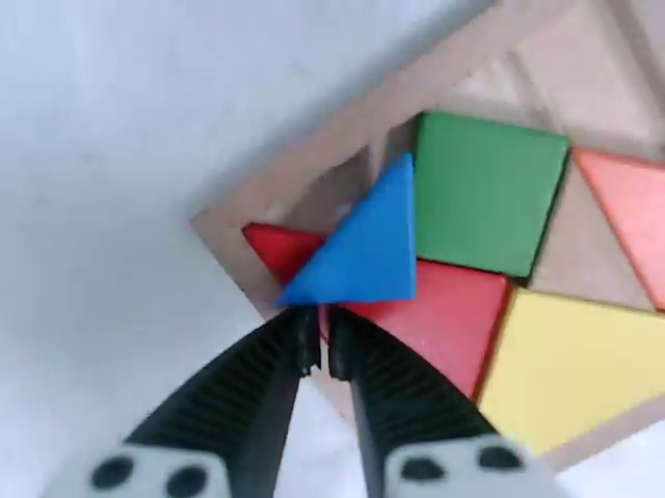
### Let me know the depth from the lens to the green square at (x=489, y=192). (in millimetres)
110mm

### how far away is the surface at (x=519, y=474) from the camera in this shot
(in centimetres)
7cm

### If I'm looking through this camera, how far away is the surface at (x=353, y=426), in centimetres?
13cm

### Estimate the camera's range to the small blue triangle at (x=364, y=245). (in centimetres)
11cm

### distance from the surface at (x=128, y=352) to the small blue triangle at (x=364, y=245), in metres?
0.07m

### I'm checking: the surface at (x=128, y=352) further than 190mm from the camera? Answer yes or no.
no

